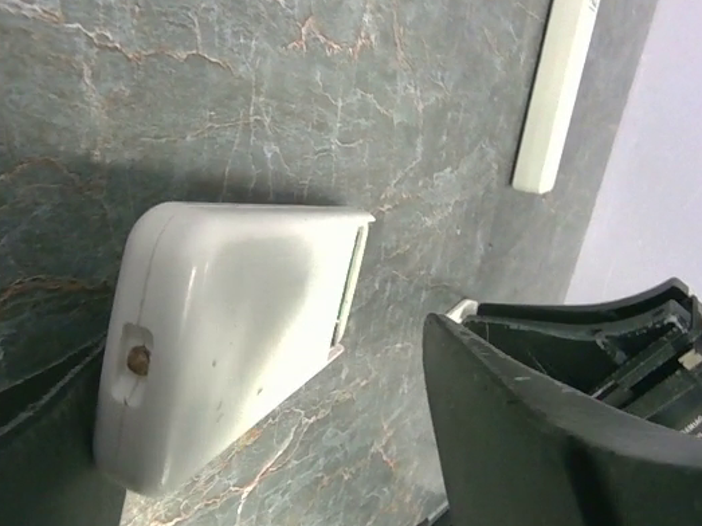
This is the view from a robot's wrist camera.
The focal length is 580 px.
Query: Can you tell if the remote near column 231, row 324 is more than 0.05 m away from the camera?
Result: yes
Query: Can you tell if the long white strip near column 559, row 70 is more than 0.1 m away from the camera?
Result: yes
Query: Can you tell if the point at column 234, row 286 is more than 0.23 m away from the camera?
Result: no
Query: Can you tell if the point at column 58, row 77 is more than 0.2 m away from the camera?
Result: no
